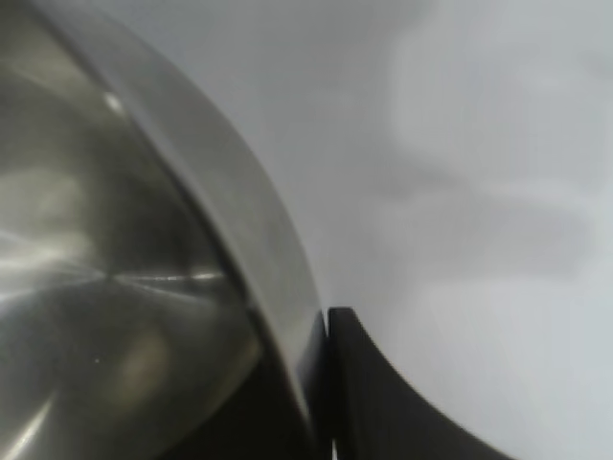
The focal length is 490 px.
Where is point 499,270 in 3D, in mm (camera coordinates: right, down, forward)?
(69, 19, 179)

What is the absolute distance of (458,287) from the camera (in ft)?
0.610

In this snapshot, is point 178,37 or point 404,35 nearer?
point 404,35

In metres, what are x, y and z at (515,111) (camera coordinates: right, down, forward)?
(0.072, -0.038, 0.173)

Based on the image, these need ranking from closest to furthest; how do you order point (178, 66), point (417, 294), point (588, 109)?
point (588, 109) < point (417, 294) < point (178, 66)

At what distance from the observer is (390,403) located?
0.077m

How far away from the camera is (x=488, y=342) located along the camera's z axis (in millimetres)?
183

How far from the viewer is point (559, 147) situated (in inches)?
6.63

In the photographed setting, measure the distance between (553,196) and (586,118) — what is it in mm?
28

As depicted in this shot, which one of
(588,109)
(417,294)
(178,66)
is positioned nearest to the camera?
(588,109)

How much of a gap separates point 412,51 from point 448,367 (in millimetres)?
121

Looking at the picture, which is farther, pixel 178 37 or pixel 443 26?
pixel 178 37

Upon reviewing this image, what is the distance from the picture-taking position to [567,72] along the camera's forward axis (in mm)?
166

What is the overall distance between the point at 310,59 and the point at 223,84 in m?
0.044

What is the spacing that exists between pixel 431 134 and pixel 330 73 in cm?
4.9

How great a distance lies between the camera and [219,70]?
222 mm

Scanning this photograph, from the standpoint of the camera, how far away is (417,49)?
0.186 metres

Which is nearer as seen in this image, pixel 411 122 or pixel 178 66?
pixel 411 122

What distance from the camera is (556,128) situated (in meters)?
0.168

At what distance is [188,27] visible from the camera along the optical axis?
8.96 inches

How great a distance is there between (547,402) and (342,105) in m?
0.134

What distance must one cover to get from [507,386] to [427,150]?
0.092m

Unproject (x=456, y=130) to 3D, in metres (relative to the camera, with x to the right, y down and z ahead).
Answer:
(0.054, -0.033, 0.182)
